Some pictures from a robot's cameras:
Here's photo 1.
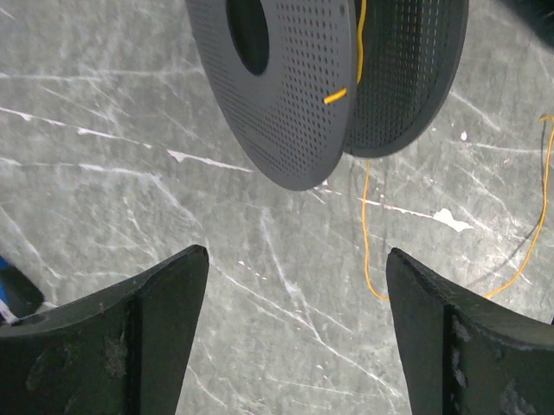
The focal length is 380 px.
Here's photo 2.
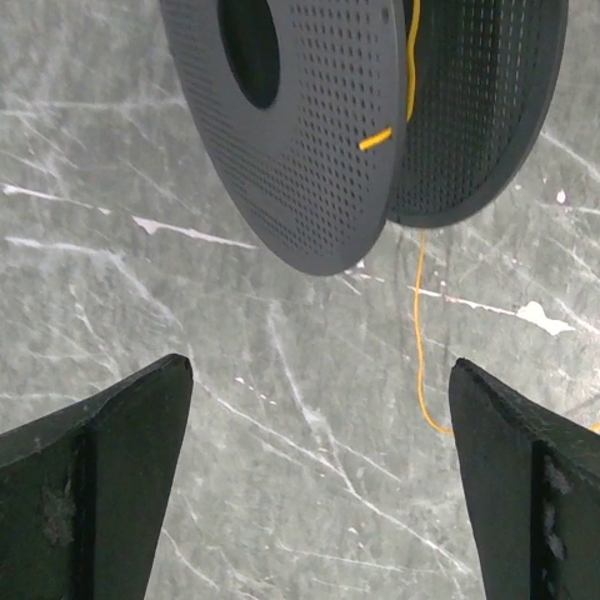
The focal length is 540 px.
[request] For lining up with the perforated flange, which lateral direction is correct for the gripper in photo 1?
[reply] right
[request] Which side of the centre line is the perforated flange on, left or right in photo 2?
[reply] right
